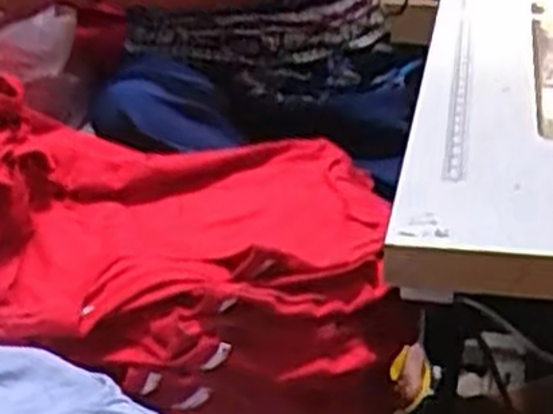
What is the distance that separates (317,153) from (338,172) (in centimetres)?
4.0

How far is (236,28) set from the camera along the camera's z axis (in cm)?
128.4

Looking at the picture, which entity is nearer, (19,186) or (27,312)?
(27,312)

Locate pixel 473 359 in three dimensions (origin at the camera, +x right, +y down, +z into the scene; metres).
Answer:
(0.365, 0.284, 1.809)

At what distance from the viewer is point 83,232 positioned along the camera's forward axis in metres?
0.963

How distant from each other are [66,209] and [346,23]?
1.725 ft

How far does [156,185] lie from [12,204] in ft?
0.511

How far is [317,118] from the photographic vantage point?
1340 millimetres

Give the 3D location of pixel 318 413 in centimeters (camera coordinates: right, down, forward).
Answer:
(3.6, 17.5, 82.9)

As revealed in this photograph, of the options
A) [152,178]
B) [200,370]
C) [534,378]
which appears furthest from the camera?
[534,378]

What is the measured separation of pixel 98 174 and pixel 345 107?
1.471 ft

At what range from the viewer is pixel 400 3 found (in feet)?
5.332

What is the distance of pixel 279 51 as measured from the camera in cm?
131.2

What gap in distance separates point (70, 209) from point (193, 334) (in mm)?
237

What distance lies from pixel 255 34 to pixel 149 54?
0.147m

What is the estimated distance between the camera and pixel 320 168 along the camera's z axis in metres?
1.053

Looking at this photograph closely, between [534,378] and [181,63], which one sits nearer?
[181,63]

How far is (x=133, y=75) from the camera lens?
3.663 feet

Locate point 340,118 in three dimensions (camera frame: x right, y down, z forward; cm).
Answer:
(8.8, -12.2, 135.8)

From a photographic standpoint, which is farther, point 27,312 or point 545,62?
point 545,62

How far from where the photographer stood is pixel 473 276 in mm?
738

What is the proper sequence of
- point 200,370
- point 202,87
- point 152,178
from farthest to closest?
point 202,87
point 152,178
point 200,370

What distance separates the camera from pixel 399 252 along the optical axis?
74.6 centimetres
